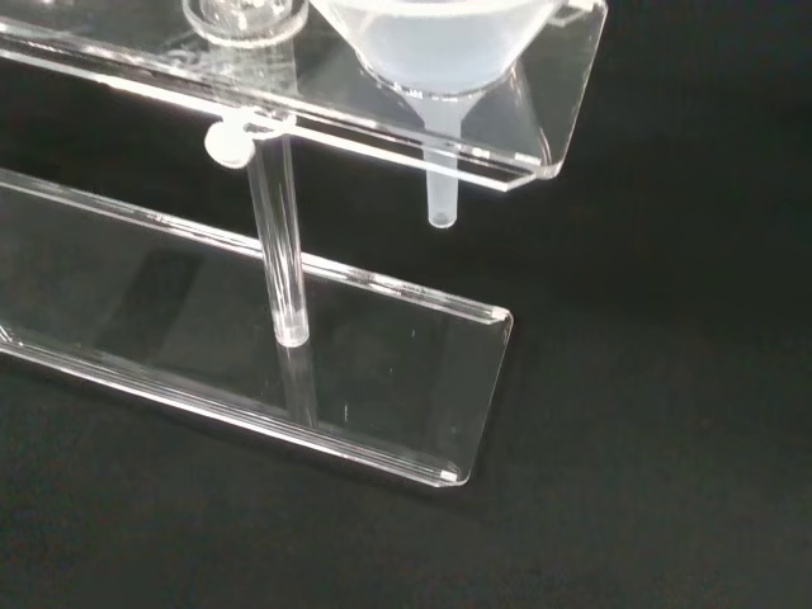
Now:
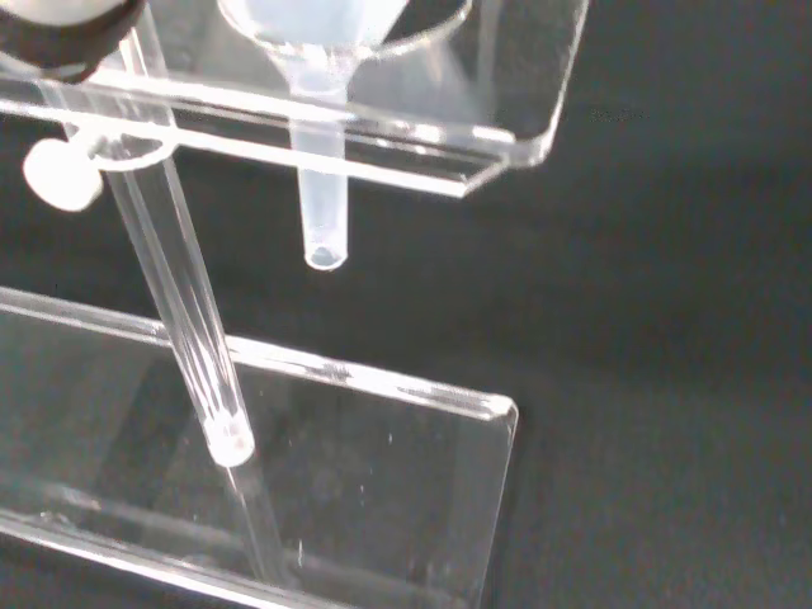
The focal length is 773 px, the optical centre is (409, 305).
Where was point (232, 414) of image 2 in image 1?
[297, 310]
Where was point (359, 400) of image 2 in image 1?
[390, 304]
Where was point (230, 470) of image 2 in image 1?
[288, 349]
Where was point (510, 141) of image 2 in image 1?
[538, 164]
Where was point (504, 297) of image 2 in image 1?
[508, 228]
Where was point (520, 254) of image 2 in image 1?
[524, 192]
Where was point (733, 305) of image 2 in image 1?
[692, 246]
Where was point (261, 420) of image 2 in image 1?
[315, 315]
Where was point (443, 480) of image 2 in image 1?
[452, 368]
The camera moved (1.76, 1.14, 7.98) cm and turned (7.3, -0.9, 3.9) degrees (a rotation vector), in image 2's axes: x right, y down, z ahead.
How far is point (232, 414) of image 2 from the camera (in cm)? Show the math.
In image 1: (297, 310)
Lens distortion: small
Corrected for the turn = (297, 310) rotated by (-7.3, 0.9, -3.9) degrees = (312, 416)
Parallax in x = 312 − 232 = 80 px
Pixels from centre = 312 − 409 = -97 px
Depth = (focal length × move right − pixels from centre × move ahead) / parallax = (773 × 1.76 − (-97) × 7.98) / 80 = (1360.48 − (-774.06)) / 80 = 2134.54 / 80 = 26.7 cm
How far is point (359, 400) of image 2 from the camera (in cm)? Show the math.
In image 1: (390, 304)
Lens distortion: small
Corrected for the turn = (390, 304) rotated by (-7.3, 0.9, -3.9) degrees = (405, 404)
Parallax in x = 405 − 359 = 46 px
Pixels from centre = 405 − 409 = -4 px
Depth = (focal length × move right − pixels from centre × move ahead) / parallax = (773 × 1.76 − (-4) × 7.98) / 46 = (1360.48 − (-31.92)) / 46 = 1392.4 / 46 = 30.3 cm
